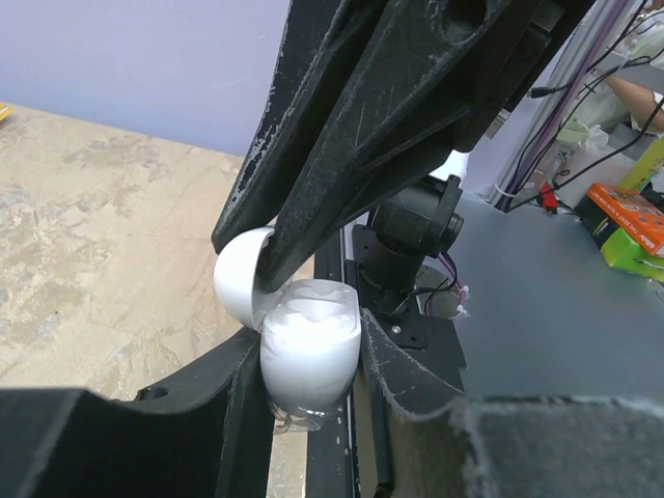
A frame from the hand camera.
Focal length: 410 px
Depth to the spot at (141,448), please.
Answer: 4.3 cm
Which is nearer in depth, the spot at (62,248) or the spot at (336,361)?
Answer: The spot at (336,361)
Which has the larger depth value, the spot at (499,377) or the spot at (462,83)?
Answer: The spot at (499,377)
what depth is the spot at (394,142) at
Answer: 10.8 cm
